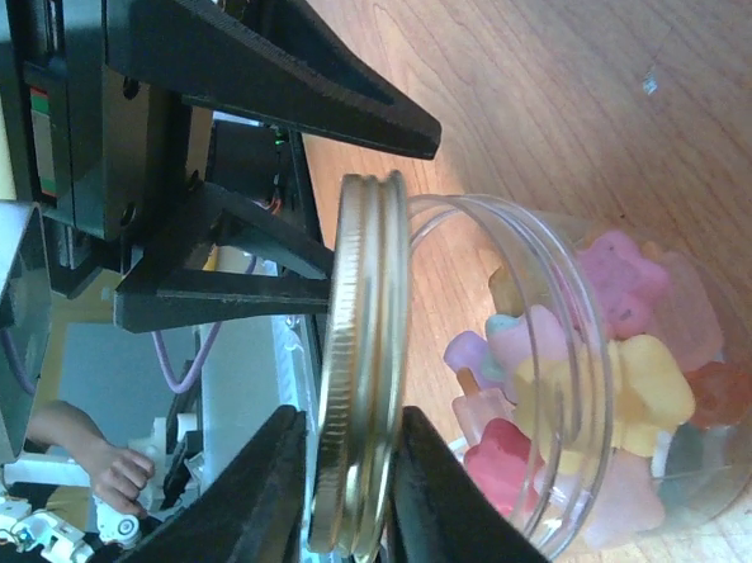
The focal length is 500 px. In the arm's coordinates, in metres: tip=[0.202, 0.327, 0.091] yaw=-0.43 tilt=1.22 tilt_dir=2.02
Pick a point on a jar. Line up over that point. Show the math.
Jar: at (654, 365)
Spot straight below the gripper: (635, 415)
Gap right in the picture ≈ 0.025 m
Gap up in the picture ≈ 0.013 m
Picture right, in the arm's axes = (cos(yaw), sin(yaw)) = (cos(-0.43), sin(-0.43)) = (0.909, -0.417)
Picture up, in the arm's axes = (-sin(yaw), cos(yaw)) = (0.417, 0.909)
Move = gap right × picture right + gap up × picture up = 0.025 × (0.909, -0.417) + 0.013 × (0.417, 0.909) = (0.028, 0.001) m
Goal = tip + move = (0.202, 0.327) + (0.028, 0.001) = (0.230, 0.328) m
Distance to move = √(0.028² + 0.001²) = 0.028 m
Lined up before moving (within 0.02 m)? 0.028 ≥ 0.02, so no
